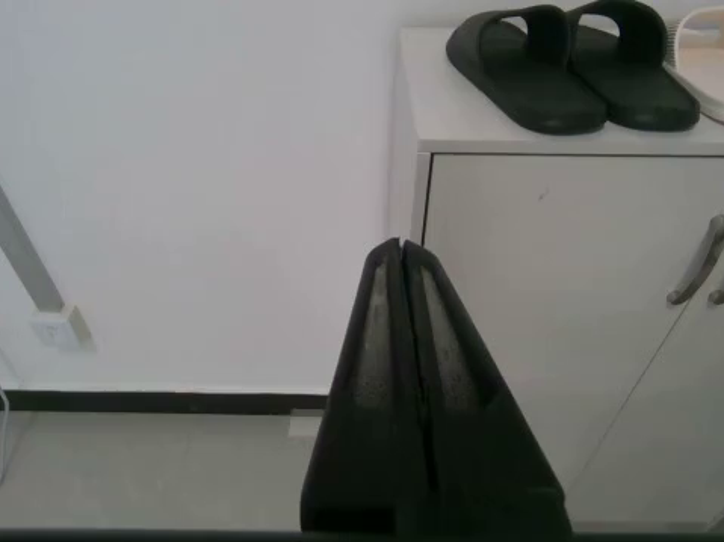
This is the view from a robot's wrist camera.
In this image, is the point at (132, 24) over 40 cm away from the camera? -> yep
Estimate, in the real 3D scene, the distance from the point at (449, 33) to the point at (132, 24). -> 36.2 cm
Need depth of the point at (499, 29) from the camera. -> 47.1 cm
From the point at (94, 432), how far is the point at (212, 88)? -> 77.8 cm
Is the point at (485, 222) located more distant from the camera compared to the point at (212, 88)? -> nope
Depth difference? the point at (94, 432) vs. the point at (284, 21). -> 43.3 cm
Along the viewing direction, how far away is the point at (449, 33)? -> 53.6 cm
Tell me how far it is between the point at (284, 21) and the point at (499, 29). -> 24.8 cm
